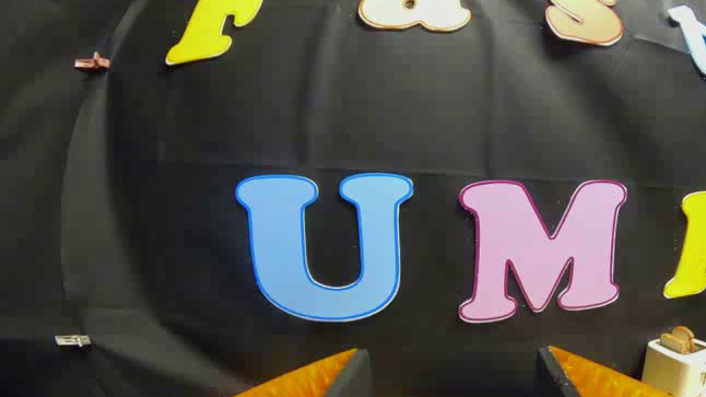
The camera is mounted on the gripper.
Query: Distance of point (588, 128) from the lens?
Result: 59.0 centimeters.
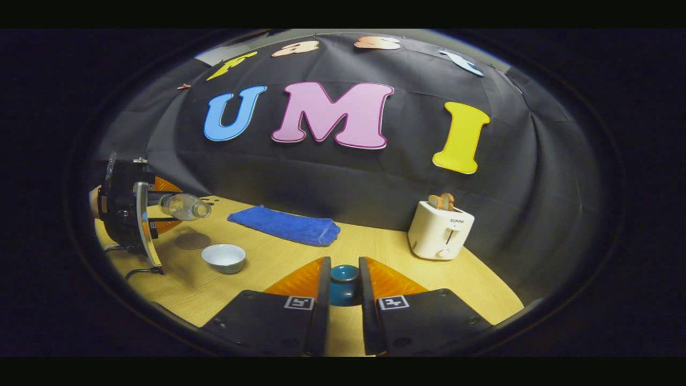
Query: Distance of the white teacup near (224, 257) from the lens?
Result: 23.5 centimeters.
